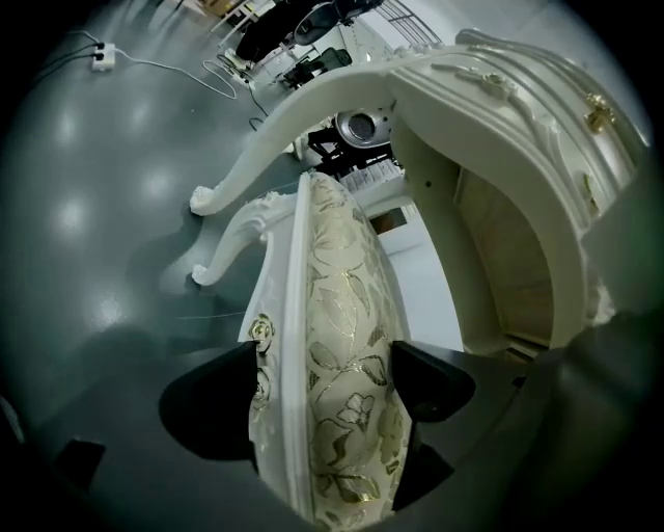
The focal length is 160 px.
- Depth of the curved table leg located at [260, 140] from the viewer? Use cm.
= 23.1
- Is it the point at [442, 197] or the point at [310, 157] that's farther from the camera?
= point at [310, 157]
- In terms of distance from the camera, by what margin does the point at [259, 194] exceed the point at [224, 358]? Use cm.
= 57.5
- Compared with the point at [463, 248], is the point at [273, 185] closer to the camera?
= no
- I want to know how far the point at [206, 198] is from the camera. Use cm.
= 33.5
